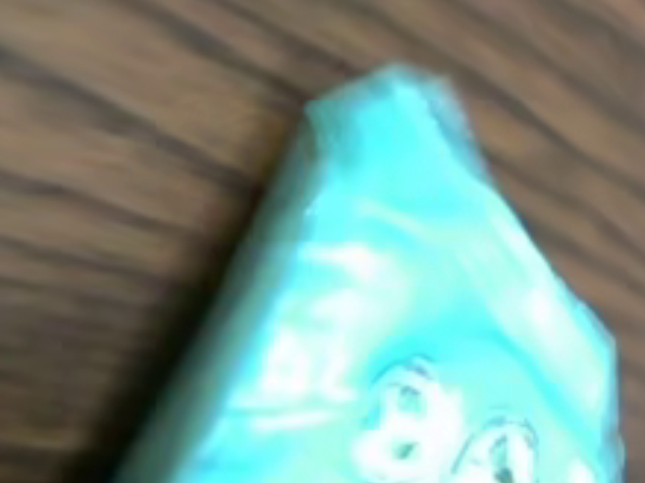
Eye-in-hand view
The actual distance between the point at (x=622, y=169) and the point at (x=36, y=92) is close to 10.6 cm.
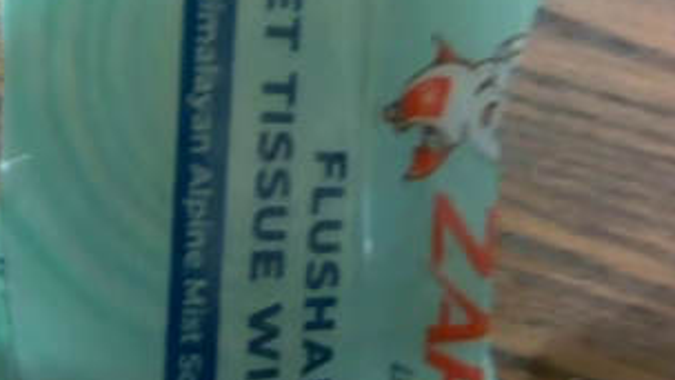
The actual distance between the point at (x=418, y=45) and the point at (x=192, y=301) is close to 3.2 cm.
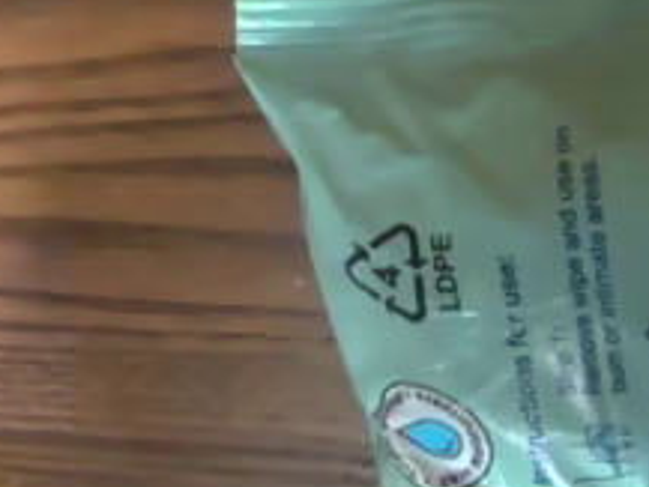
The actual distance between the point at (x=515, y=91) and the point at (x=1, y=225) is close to 7.1 cm.
